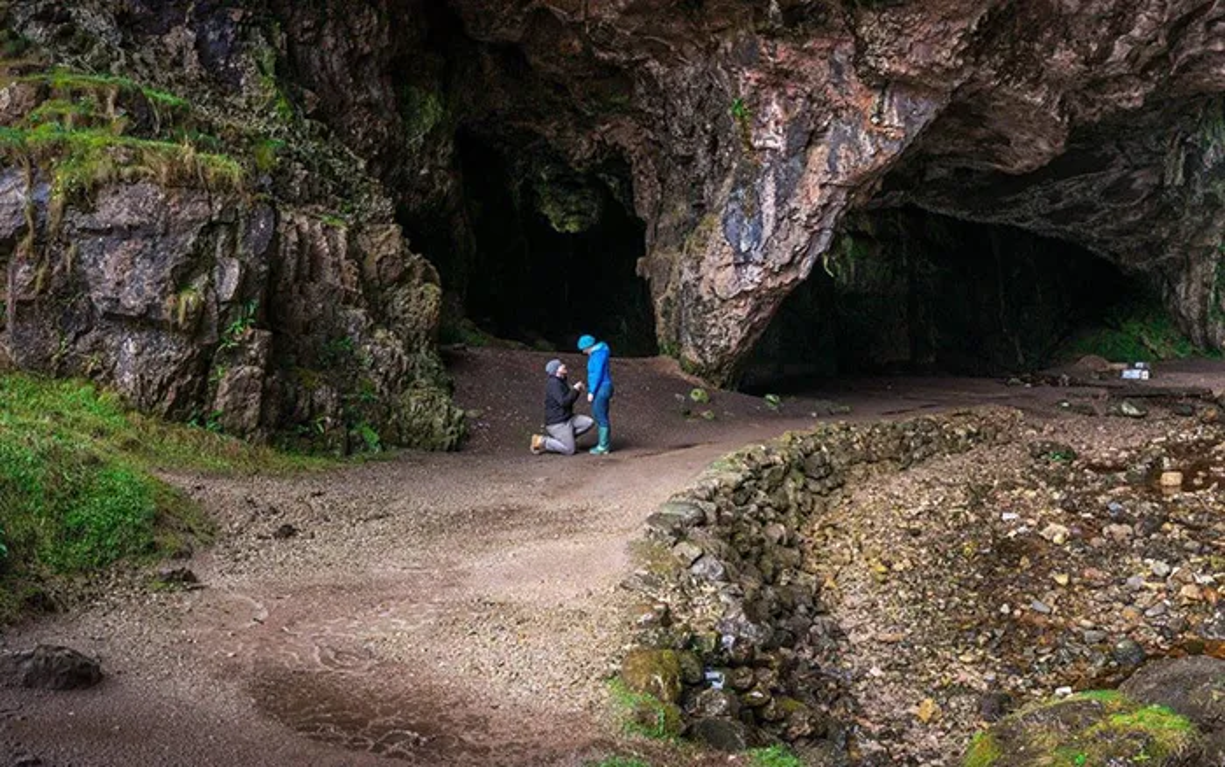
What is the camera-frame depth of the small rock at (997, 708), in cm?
776.2
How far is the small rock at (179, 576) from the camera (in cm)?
775.2
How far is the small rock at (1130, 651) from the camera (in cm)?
847.7
